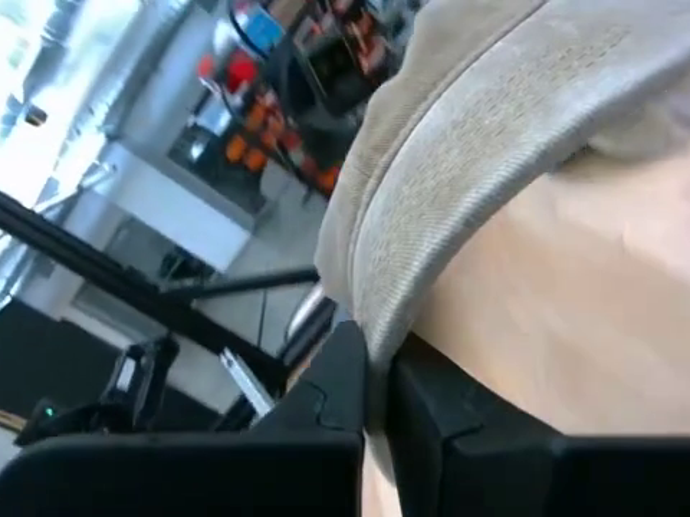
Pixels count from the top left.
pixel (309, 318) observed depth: 75.7 cm
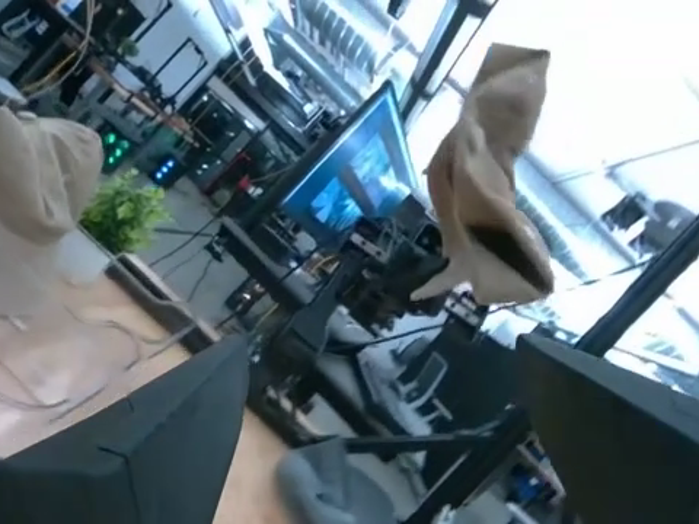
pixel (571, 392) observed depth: 8.5 cm
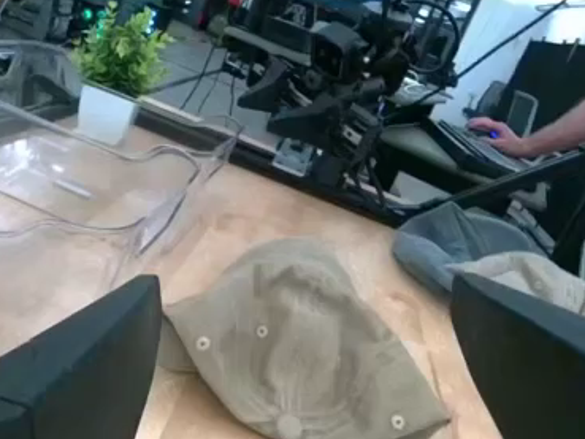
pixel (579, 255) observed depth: 76.2 cm
